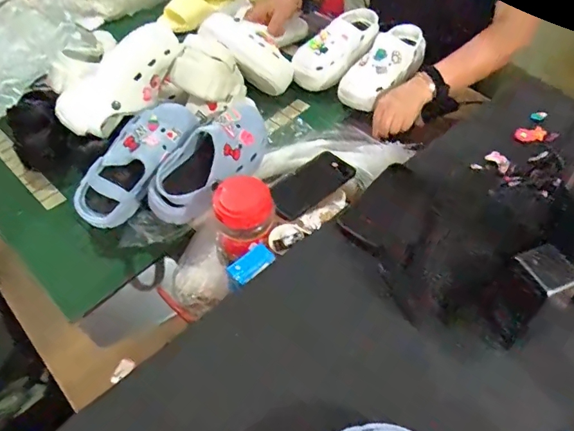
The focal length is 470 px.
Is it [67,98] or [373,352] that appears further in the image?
[67,98]

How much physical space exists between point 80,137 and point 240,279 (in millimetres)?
425

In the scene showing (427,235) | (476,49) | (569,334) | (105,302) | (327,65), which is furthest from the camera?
(327,65)

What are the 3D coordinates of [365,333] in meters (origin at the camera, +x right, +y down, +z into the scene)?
(0.104, 0.157, 0.624)

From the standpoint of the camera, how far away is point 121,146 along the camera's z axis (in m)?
0.768

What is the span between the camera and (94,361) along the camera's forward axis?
73.1 centimetres

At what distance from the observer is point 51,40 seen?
3.563 feet

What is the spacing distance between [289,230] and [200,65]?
1.110 ft

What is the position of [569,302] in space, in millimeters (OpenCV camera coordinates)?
(345, 107, 576)

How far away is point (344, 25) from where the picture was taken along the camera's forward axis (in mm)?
1015

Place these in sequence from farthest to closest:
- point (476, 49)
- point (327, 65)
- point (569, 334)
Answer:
point (327, 65)
point (476, 49)
point (569, 334)

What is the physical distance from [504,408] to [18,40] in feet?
4.056

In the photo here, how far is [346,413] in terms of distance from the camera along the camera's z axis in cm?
57.8

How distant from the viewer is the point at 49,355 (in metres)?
0.733

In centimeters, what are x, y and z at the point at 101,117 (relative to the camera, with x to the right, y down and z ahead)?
(-31.7, -16.8, 79.5)

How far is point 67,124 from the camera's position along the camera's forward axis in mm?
783

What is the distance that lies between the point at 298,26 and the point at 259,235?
64.2 centimetres

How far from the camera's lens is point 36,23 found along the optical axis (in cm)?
110.5

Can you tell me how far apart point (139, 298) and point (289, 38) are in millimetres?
708

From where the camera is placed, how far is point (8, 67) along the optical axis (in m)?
1.091

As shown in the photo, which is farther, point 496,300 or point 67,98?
point 67,98

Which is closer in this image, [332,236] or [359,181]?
[332,236]

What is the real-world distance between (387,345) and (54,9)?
1140mm
